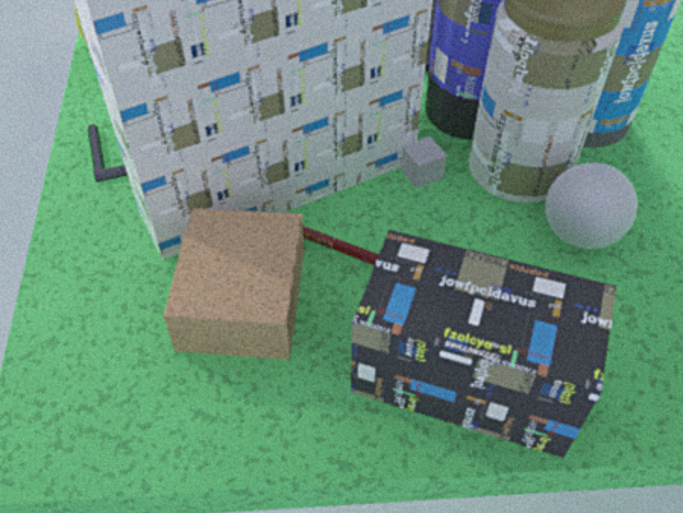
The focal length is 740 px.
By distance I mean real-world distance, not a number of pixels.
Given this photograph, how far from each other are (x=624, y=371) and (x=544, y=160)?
0.146 m

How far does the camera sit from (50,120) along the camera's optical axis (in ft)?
5.480

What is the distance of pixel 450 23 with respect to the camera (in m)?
0.524

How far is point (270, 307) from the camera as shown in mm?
439

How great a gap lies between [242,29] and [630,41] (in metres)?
0.266

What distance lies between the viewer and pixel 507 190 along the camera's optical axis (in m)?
0.534

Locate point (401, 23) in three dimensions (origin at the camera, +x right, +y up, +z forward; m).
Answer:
(0.037, 0.145, 0.467)

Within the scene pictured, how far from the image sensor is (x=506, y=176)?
526mm

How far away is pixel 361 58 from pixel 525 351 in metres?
0.211

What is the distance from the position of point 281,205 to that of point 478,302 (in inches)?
7.43

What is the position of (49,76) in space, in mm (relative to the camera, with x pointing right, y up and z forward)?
(-709, 437, 1771)

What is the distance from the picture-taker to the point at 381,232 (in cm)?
52.9

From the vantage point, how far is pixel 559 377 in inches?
14.51

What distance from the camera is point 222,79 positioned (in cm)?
42.9

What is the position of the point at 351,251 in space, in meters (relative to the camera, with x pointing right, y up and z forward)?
(0.006, 0.004, 0.508)

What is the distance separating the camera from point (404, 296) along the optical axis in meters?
0.398
